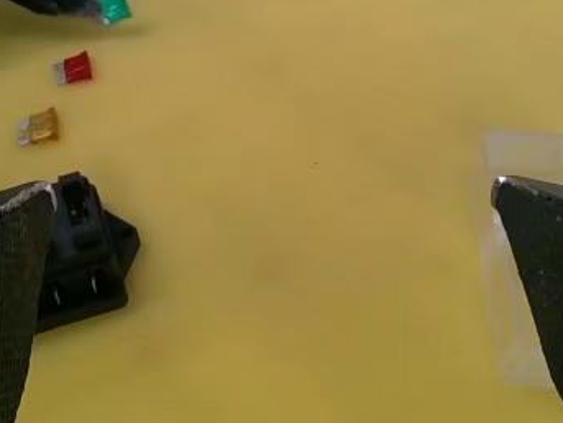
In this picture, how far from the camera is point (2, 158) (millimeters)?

Approx. 274 mm.

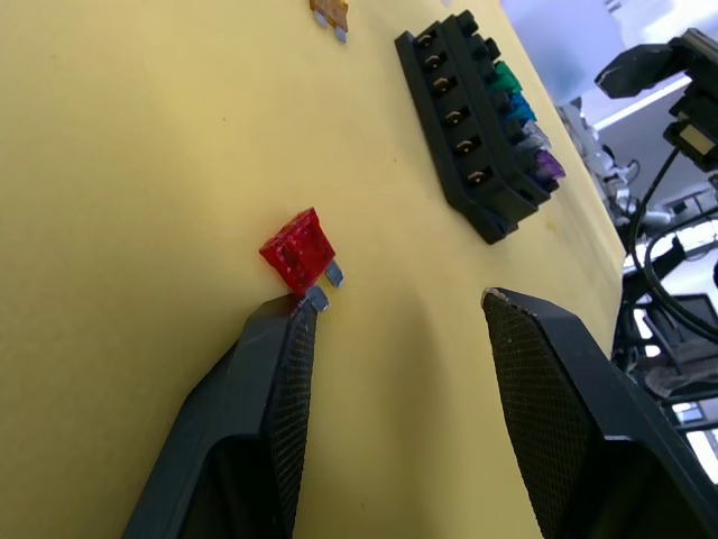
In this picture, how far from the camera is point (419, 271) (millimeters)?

Approx. 135 mm.

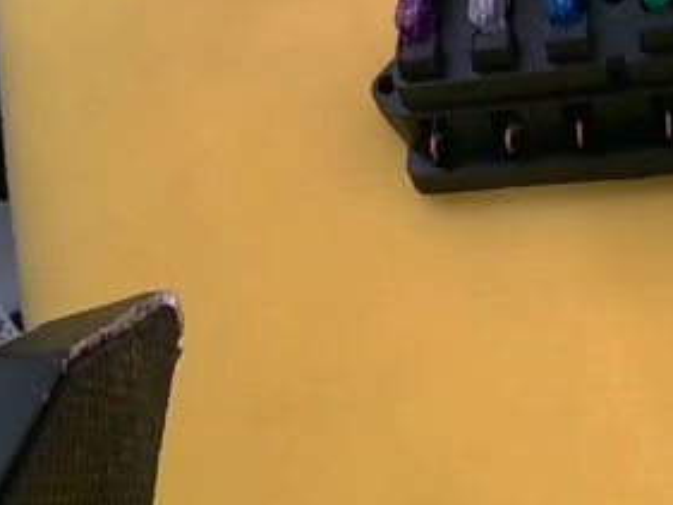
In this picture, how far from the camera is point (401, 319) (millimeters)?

Approx. 195 mm.

